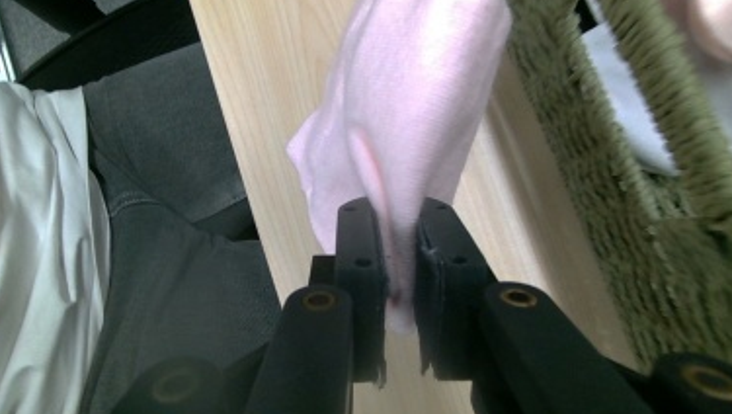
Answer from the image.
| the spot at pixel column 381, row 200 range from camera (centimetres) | 10.2 |
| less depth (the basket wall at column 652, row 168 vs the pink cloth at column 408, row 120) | pink cloth |
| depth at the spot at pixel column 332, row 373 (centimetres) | 5.5 |
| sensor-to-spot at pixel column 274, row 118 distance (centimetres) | 25.9 |
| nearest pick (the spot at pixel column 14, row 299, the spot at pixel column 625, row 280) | spot at pixel column 625, row 280 |
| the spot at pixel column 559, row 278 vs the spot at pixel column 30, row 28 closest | spot at pixel column 559, row 278 |
